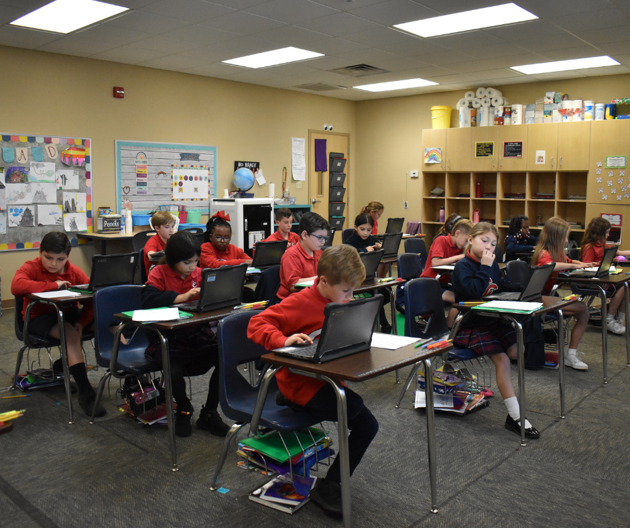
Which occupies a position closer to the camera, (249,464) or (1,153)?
(249,464)

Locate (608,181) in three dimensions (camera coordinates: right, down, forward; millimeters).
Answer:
(3814, -1068, 7598)

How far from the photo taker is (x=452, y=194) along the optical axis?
936cm

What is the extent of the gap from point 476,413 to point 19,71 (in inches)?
226

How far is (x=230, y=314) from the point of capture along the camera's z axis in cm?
264

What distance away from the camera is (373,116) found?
10195 millimetres

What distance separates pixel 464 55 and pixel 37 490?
6.10m

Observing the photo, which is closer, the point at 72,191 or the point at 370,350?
the point at 370,350

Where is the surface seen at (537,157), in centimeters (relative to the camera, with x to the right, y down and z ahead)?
(310, -148, 816)

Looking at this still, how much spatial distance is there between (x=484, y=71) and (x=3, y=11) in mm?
5556

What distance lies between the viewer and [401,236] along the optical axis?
257 inches

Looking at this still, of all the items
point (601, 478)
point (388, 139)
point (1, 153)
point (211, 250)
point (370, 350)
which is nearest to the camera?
point (370, 350)

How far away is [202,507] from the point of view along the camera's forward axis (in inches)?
97.4

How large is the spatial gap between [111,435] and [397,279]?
215 cm

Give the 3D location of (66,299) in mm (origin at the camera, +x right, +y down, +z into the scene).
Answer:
(-1413, 200, 3322)

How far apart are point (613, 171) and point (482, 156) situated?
5.96ft

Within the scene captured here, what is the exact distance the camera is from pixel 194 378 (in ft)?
13.7

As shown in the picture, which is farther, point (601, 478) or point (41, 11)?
point (41, 11)

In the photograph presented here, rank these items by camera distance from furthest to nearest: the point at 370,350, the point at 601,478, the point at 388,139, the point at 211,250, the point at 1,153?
1. the point at 388,139
2. the point at 1,153
3. the point at 211,250
4. the point at 601,478
5. the point at 370,350

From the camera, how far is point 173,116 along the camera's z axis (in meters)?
7.64

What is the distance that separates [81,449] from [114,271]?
4.04 ft

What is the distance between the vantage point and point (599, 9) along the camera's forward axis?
4.96 metres

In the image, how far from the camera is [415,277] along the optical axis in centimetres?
504
